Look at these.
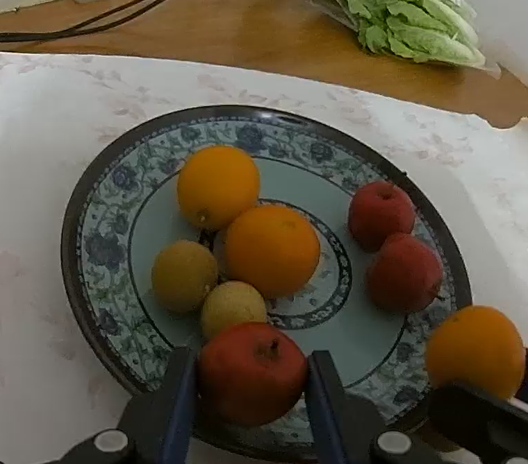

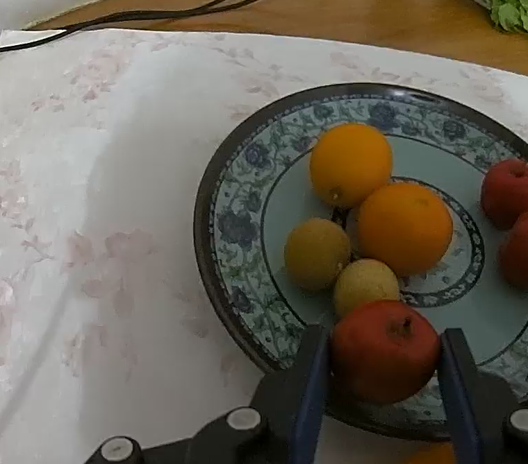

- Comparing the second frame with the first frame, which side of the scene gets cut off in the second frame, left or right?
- Right.
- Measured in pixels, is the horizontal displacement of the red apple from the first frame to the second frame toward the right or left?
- Right.
